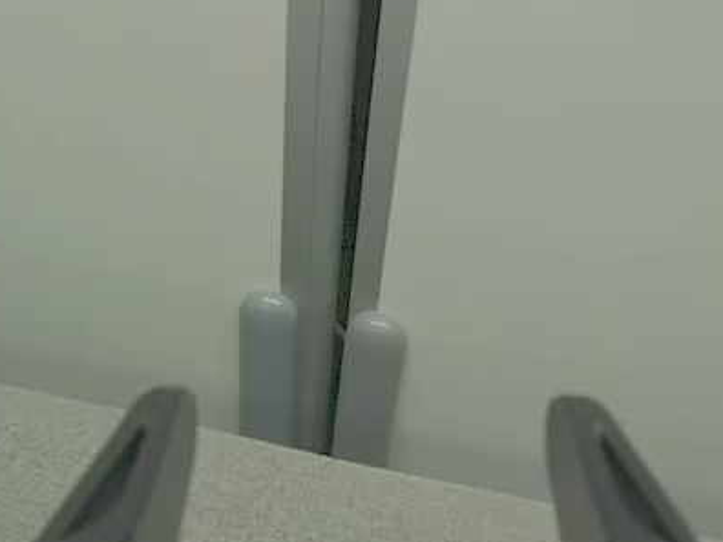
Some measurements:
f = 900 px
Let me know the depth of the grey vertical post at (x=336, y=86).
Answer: 49.2 cm.
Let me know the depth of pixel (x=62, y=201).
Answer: 56.4 cm.
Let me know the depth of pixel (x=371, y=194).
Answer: 51.3 cm.
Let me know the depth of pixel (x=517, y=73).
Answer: 45.6 cm.
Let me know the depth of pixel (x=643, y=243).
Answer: 48.5 cm.
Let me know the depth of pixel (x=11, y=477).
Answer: 26.9 cm.
